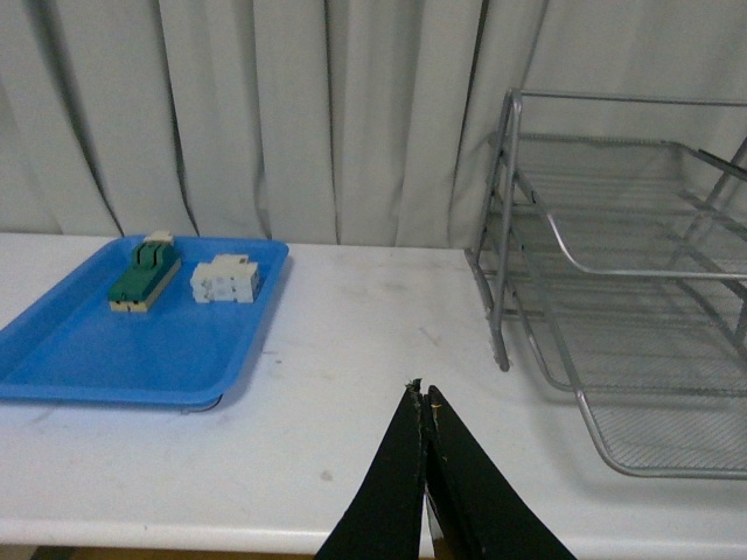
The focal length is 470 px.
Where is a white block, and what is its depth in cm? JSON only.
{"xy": [225, 280], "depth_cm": 58.3}
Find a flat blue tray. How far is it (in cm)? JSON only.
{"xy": [70, 363], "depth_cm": 49.2}
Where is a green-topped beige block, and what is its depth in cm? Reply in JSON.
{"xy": [144, 270], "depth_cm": 61.1}
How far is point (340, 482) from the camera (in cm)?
38.0
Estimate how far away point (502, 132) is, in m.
0.56
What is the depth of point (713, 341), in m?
0.55
